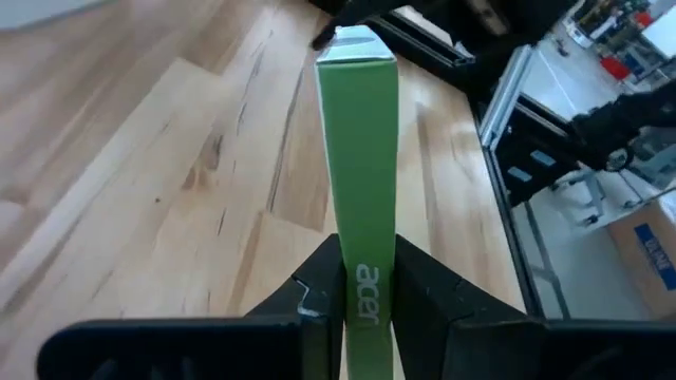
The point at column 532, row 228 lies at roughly 217cm from the camera.
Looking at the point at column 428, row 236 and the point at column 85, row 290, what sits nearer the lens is the point at column 85, row 290.
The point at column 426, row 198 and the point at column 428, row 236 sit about 4cm from each other.
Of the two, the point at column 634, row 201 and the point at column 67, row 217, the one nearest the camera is the point at column 67, row 217.
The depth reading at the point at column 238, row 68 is 28cm.
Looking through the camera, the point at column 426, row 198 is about 31cm away.
